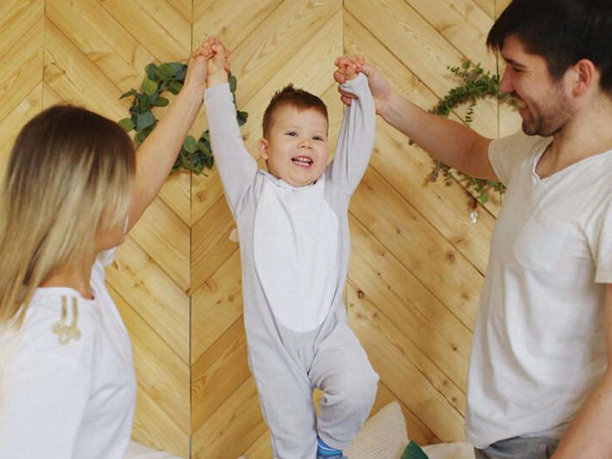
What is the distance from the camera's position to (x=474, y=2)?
247 centimetres

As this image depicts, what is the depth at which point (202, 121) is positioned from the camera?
2.39 m

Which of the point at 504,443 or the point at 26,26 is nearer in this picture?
the point at 504,443

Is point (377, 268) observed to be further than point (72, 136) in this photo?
Yes

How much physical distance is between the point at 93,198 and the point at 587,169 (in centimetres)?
99

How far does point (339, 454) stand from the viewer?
1716mm

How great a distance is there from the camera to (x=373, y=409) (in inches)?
94.8

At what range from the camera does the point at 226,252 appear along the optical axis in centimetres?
242

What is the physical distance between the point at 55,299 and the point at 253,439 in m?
1.58

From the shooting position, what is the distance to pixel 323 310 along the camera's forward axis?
67.2 inches

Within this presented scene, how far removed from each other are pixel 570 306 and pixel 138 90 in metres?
1.84

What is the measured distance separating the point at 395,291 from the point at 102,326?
60.3 inches

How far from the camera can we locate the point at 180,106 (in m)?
1.58

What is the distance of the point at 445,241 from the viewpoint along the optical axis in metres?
2.43

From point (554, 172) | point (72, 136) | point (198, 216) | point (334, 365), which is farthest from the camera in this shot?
point (198, 216)

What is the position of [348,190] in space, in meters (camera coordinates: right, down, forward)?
(0.13, -0.12, 1.81)

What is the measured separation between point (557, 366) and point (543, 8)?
29.8 inches

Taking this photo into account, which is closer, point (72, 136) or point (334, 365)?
point (72, 136)

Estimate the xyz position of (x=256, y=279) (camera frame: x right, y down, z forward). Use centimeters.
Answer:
(-14, 14, 169)

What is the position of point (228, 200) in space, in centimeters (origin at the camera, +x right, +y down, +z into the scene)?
(-23, -9, 179)

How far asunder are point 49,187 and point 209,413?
5.26 ft

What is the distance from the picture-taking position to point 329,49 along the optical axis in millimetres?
2446

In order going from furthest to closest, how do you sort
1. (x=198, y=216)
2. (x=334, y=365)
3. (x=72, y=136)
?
(x=198, y=216)
(x=334, y=365)
(x=72, y=136)
